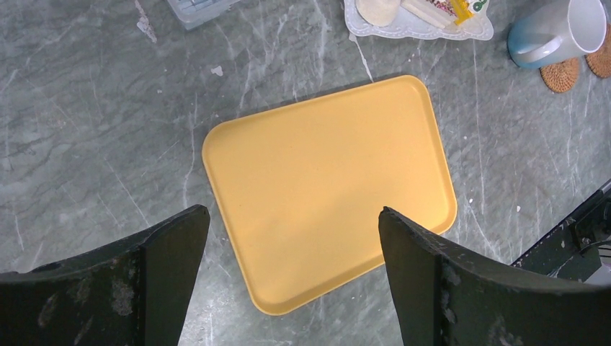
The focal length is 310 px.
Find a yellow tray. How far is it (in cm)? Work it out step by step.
Location: (333, 156)
Edge pixels: (307, 101), (364, 273)
Size in pixels = √((364 - 307)² + (273 - 101)²) = 181 px
Real size ≈ 22.6 cm
Depth = focal length × real size / size in pixels = 310 × 22.6 / 181 = 38.7 cm
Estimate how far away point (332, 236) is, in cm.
38.2
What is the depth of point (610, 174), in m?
0.60
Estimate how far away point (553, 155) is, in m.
0.54
